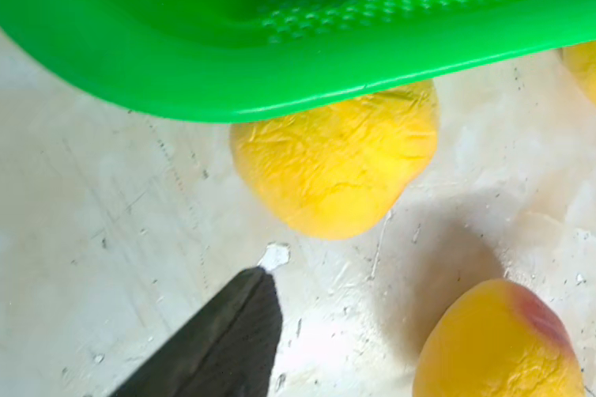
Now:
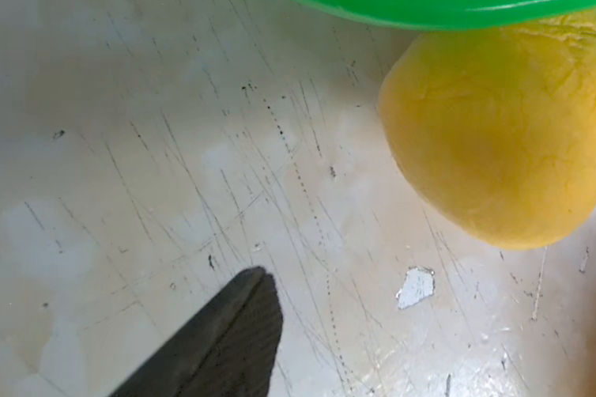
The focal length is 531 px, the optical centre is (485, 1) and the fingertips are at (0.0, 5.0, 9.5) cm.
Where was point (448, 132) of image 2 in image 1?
[269, 165]
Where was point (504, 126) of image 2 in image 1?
[308, 163]
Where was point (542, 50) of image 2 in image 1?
[341, 108]
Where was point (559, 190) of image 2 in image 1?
[350, 205]
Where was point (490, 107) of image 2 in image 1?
[298, 149]
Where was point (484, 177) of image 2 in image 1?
[294, 196]
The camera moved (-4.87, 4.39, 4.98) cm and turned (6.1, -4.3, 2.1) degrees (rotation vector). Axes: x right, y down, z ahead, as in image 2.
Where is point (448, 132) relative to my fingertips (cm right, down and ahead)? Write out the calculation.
Match in image 1: (269, 165)
Lens distortion: small
Corrected for the turn = (269, 165) rotated by (-6.1, 4.3, -2.1) degrees = (314, 231)
Disparity in x = 314 - 448 = -134 px
Pixels from centre = 314 - 485 = -171 px
Depth = (focal length × move right - pixels from centre × move ahead) / disparity = (531 × (-4.87) - (-171) × 4.98) / (-134) = (-2585.97 - (-851.58)) / (-134) = -1734.39 / (-134) = 12.9 cm
Right of the camera ≈ -0.9 cm
Down from the camera ≈ 3.0 cm
Offset = (right, down, depth) - fingertips = (-0.9, 3.0, 12.9) - (0.0, 5.0, 9.5) = (-0.9, -2.0, 3.4) cm
Between the fingers? no
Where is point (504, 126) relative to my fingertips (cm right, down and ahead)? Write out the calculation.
Match in image 1: (308, 163)
Lens distortion: small
Corrected for the turn = (308, 163) rotated by (-6.1, 4.3, -2.1) degrees = (352, 229)
Disparity in x = 352 - 504 = -152 px
Pixels from centre = 352 - 485 = -133 px
Depth = (focal length × move right - pixels from centre × move ahead) / disparity = (531 × (-4.87) - (-133) × 4.98) / (-152) = (-2585.97 - (-662.34)) / (-152) = -1923.63 / (-152) = 12.7 cm
Right of the camera ≈ 0.5 cm
Down from the camera ≈ 2.8 cm
Offset = (right, down, depth) - fingertips = (0.5, 2.8, 12.7) - (0.0, 5.0, 9.5) = (0.5, -2.2, 3.2) cm
Between the fingers? no
